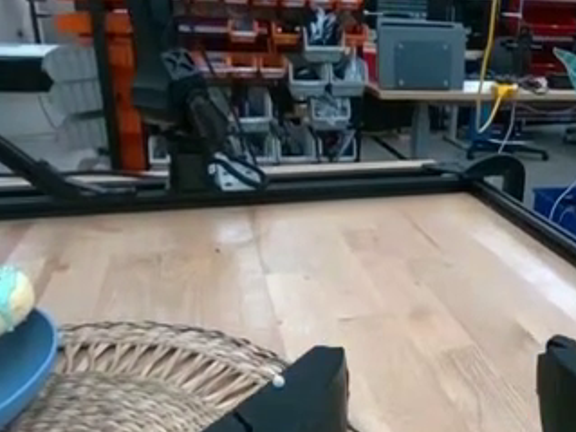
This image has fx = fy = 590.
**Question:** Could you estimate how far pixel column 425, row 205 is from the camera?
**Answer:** Roughly 74 centimeters.

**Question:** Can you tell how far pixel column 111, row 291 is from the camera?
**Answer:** Close to 53 centimeters.

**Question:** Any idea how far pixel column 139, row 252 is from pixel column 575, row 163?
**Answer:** Roughly 351 centimeters.

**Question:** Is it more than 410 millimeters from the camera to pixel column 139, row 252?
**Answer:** yes

